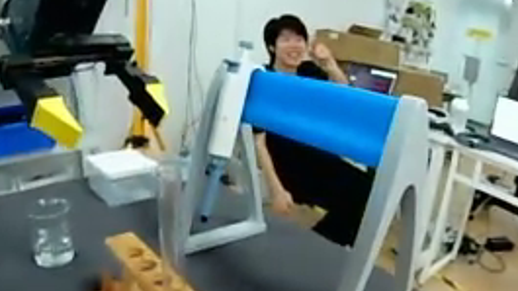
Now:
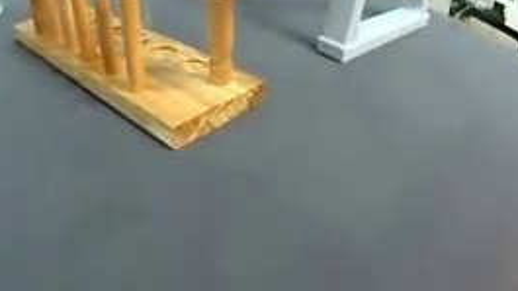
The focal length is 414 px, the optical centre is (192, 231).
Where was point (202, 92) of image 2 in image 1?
out of view
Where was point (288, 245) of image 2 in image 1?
out of view
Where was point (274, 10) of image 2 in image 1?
out of view
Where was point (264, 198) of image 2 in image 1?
out of view
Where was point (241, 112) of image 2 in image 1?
out of view
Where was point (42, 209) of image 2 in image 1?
out of view
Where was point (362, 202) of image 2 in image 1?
out of view
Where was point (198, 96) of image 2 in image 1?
out of view
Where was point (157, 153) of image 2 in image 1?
out of view
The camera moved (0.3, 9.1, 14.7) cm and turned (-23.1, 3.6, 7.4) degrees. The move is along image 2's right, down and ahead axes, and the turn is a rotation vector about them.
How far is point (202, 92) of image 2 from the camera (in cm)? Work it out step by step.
In image 1: out of view, so can't triangulate
Estimated depth ≈ 21.9 cm
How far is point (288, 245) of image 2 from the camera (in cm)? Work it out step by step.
In image 1: out of view, so can't triangulate
Estimated depth ≈ 16.8 cm
